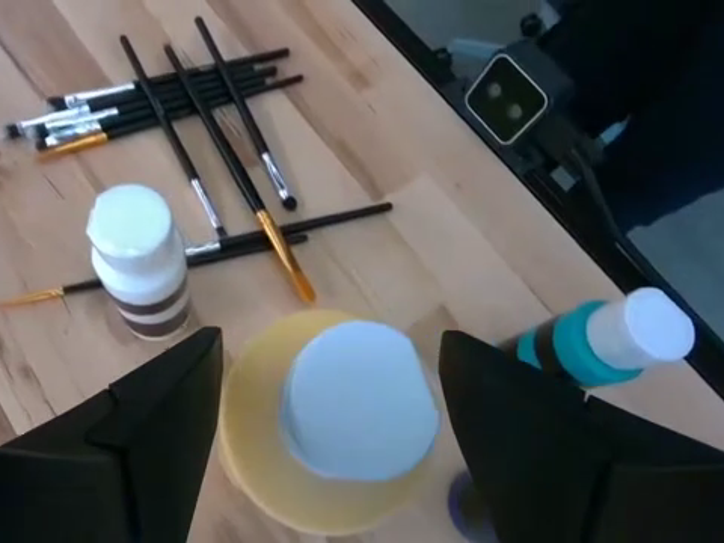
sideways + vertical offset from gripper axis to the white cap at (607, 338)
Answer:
0.108 m right, 0.029 m down
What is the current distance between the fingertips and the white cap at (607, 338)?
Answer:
0.131 m
